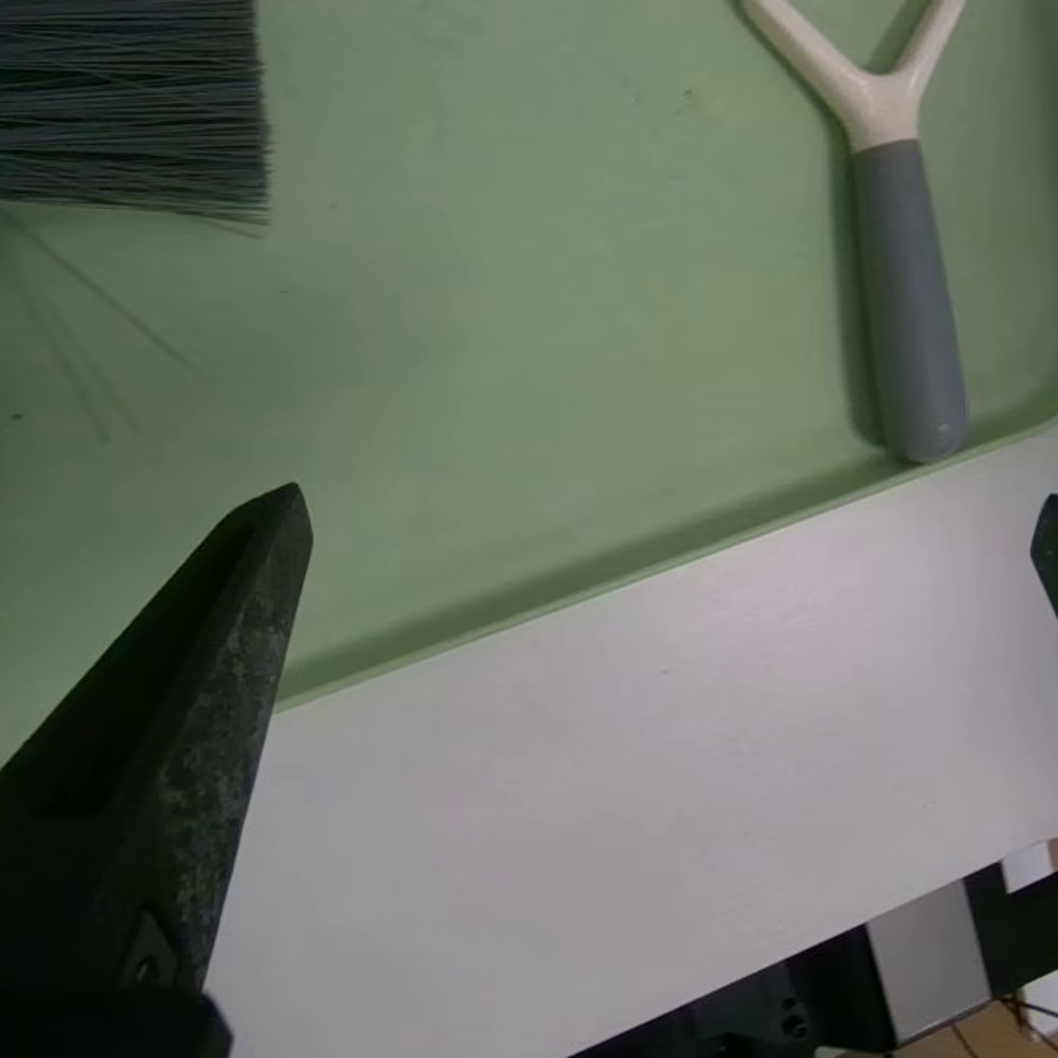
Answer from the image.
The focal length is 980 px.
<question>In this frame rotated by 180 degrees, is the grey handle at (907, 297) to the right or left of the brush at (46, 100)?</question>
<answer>left</answer>
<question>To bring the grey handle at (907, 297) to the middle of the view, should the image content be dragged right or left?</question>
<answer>left</answer>
